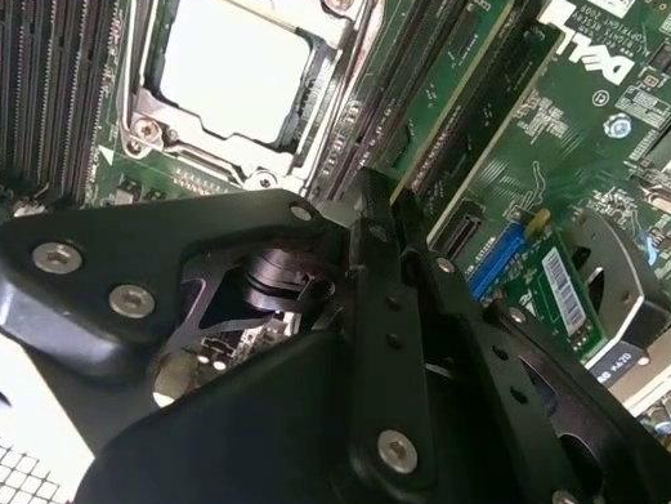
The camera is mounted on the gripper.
- distance camera the stick located at 455,96
(Unit: cm)
= 14.8
- Estimate how far from the lens the spot at pixel 473,132 is. (Unit: cm)
= 15.5
- Which of these two is further from the camera: the spot at pixel 231,63, the spot at pixel 126,187?
= spot at pixel 126,187
